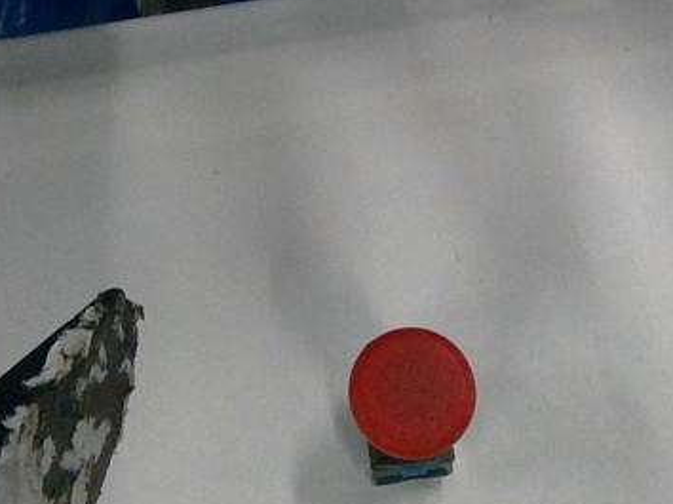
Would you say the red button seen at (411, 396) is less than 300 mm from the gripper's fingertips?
yes

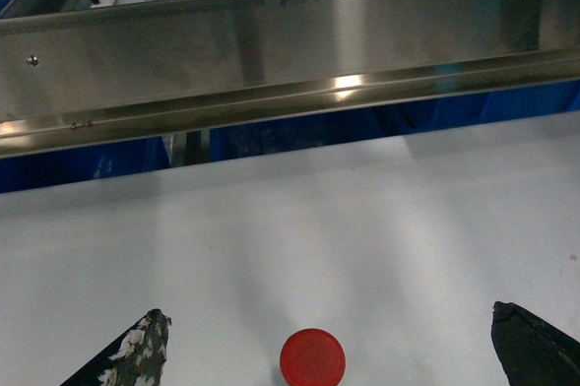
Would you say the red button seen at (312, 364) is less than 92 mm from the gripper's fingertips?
no

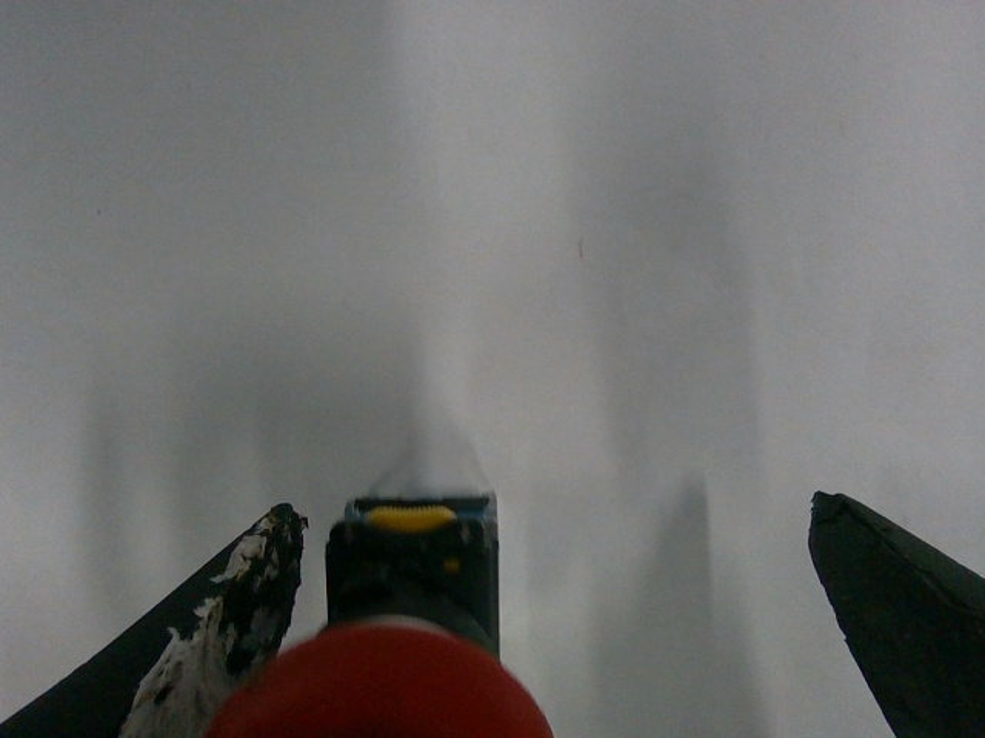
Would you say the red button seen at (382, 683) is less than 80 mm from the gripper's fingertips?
yes

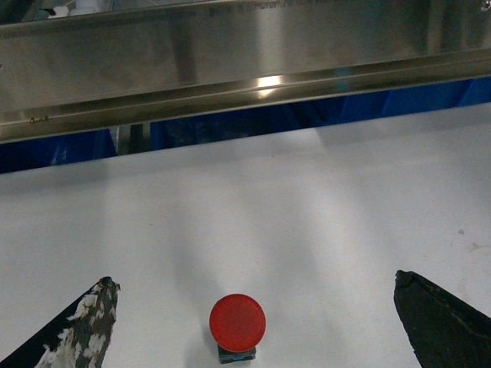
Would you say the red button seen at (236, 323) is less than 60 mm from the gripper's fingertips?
no

